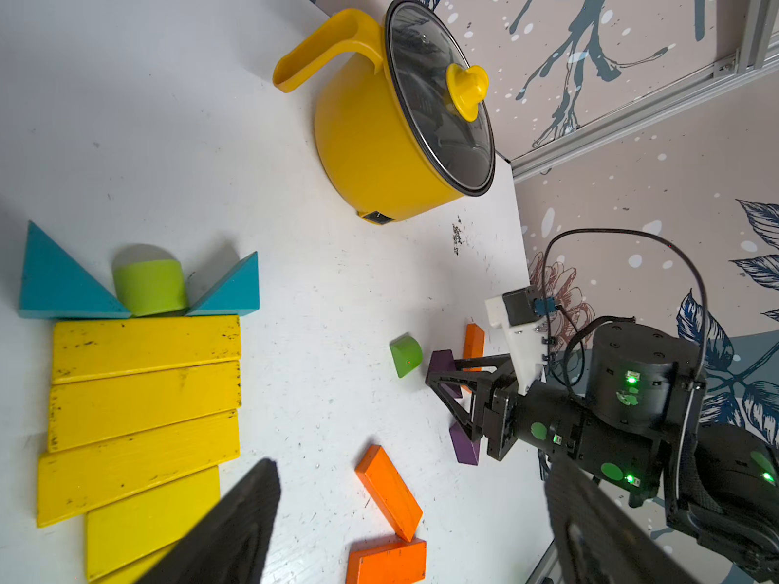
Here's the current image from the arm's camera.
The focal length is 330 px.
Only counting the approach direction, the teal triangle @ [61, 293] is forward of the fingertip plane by 0.079 meters.
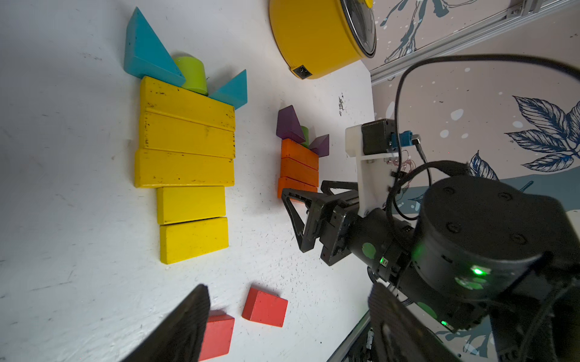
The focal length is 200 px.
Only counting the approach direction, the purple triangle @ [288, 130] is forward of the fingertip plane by 0.236 meters.
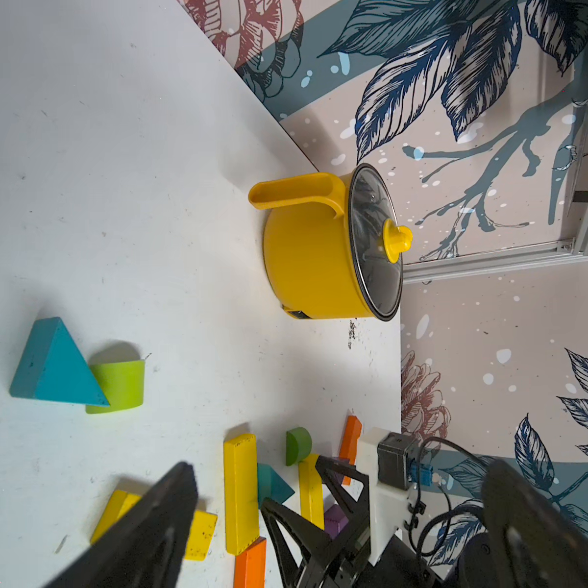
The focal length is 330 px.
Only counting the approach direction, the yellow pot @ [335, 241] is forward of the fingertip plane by 0.253 meters.
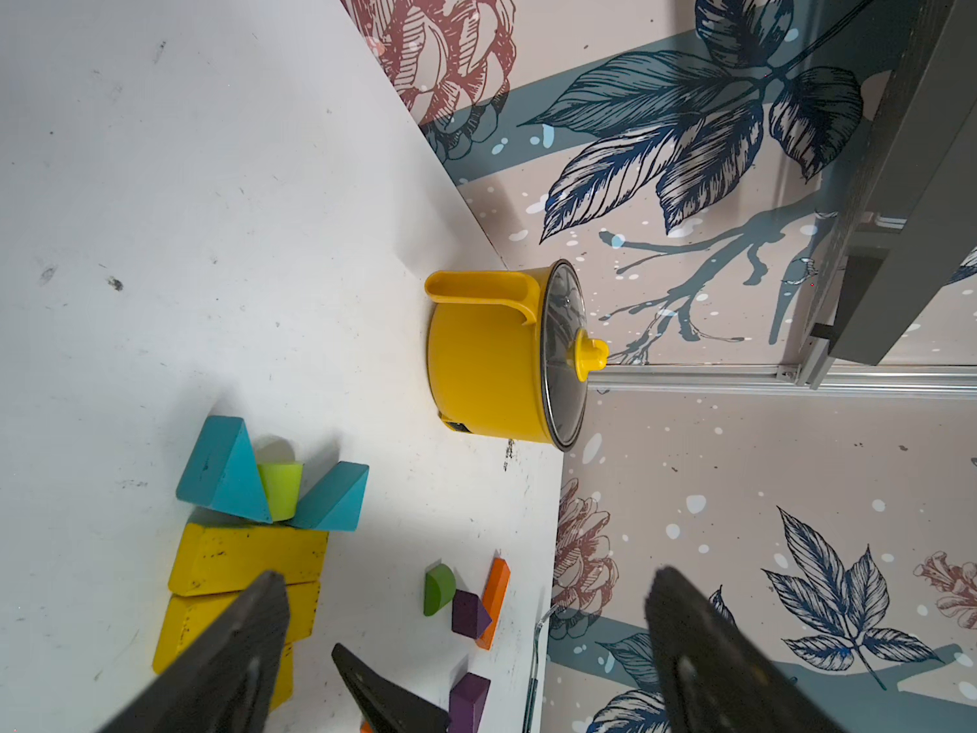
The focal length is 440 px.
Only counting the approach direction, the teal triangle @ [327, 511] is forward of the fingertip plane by 0.138 meters.
